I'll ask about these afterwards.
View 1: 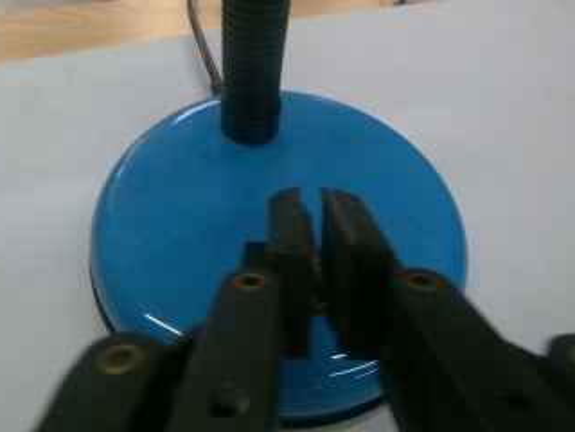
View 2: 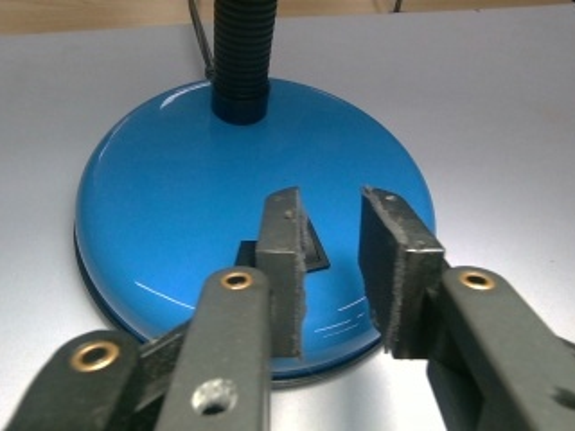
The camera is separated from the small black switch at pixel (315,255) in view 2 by 5.1 inches.
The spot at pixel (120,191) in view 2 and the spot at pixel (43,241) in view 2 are 1.6 inches apart.
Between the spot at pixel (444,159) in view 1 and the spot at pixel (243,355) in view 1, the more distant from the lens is the spot at pixel (444,159) in view 1.
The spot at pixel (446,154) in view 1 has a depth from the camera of 8.0 inches.
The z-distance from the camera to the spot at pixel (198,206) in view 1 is 5.4 inches.
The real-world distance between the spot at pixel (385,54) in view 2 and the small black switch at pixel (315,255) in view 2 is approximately 7.8 inches.
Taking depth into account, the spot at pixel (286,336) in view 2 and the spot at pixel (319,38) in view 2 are 9.6 inches apart.
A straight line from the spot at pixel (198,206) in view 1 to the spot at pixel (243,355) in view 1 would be 3.4 inches long.
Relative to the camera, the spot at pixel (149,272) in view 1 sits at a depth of 4.7 inches.
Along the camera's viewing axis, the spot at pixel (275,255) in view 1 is 3.1 inches out.
